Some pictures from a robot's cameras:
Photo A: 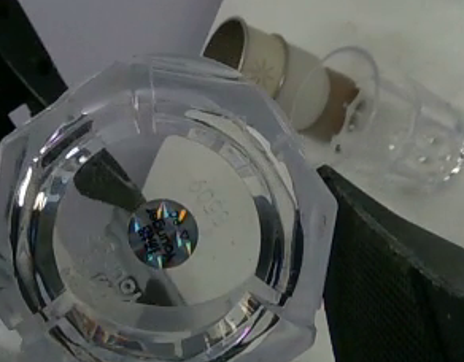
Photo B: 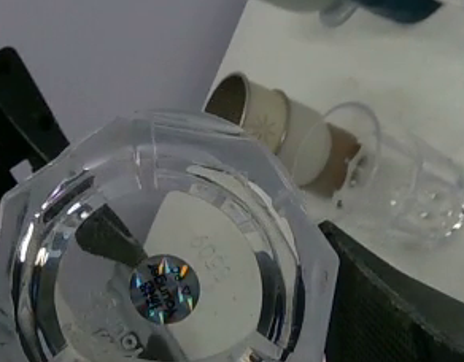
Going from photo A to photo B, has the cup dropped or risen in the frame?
dropped
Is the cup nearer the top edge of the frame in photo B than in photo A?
no
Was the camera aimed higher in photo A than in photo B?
no
